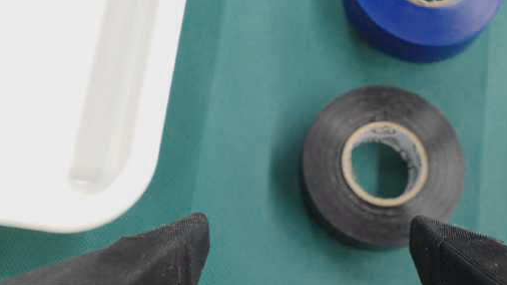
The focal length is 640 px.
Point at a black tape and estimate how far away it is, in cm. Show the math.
Location: (384, 224)
Edges: (382, 86), (382, 248)
Apparent size = 248 - 86 = 162 px
Actual size ~ 7.1 cm
Distance = focal length * actual size / apparent size = 640 * 7.1 / 162 = 28.0 cm
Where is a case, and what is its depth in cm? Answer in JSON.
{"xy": [63, 87], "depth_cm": 27.6}
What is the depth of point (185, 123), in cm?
28.0
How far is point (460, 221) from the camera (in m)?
0.29
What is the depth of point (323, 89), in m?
0.29
